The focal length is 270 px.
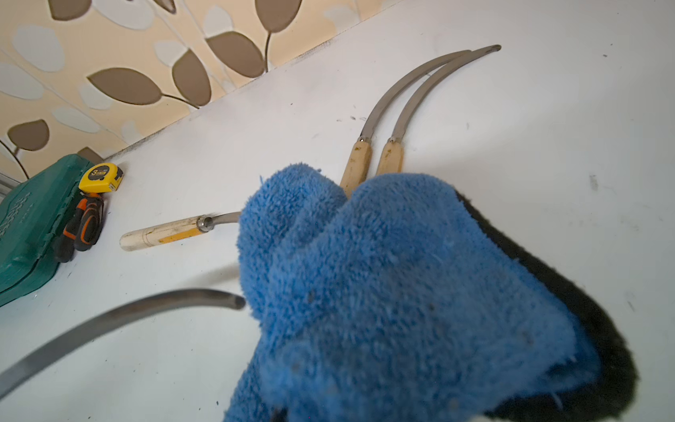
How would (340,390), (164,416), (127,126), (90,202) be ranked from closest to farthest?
(340,390)
(164,416)
(90,202)
(127,126)

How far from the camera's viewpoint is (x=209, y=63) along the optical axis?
48.2cm

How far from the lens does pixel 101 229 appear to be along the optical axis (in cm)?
42.7

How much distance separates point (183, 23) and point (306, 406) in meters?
0.554

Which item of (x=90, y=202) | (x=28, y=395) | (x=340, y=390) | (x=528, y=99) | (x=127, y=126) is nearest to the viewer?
(x=340, y=390)

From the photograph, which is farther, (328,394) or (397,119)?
(397,119)

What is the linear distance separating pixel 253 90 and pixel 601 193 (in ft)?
1.635

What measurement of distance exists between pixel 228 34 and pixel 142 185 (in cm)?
28.8

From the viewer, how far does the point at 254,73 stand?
0.507 metres

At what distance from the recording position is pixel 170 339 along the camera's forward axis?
266mm

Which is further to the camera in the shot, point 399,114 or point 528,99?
point 399,114

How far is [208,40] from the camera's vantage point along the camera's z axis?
0.457 m

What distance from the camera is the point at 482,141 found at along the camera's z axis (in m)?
0.253

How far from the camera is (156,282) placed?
1.036 ft

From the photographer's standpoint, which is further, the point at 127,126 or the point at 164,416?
the point at 127,126

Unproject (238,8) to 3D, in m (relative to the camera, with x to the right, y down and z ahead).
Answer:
(-0.163, -0.310, 0.431)

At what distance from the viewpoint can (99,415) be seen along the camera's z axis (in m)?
0.251

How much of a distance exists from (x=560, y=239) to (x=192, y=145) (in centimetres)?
51.5

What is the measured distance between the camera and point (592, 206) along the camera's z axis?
7.63 inches

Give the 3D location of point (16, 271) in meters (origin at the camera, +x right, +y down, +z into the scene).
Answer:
(-0.461, 0.081, 0.373)

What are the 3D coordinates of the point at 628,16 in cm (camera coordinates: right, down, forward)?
(28.3, -17.6, 26.7)

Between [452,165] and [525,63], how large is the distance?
140mm

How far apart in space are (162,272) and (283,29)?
40.9 cm
